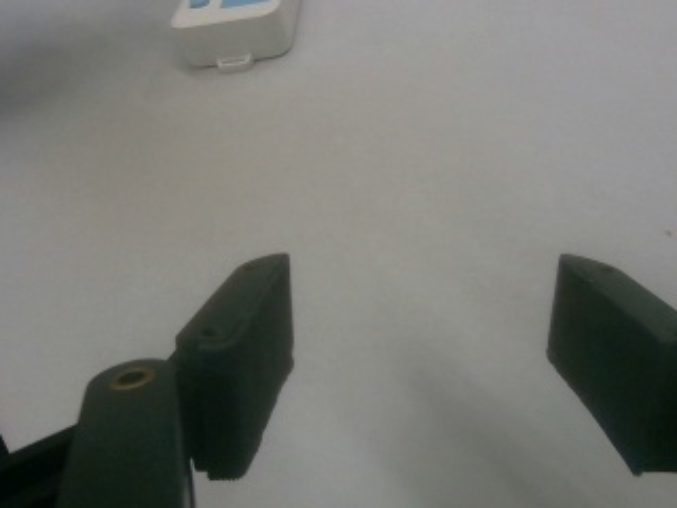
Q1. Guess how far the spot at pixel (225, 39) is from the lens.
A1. Roughly 28.7 centimeters from the viewpoint.

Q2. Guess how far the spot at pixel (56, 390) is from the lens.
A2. Roughly 18.4 centimeters from the viewpoint.

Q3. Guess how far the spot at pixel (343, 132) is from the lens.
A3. Roughly 24.0 centimeters from the viewpoint.

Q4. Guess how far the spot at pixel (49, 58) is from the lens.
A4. Roughly 34.1 centimeters from the viewpoint.

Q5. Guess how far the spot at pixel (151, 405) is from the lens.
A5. Roughly 6.4 centimeters from the viewpoint.

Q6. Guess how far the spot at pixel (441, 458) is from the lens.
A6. Roughly 14.2 centimeters from the viewpoint.

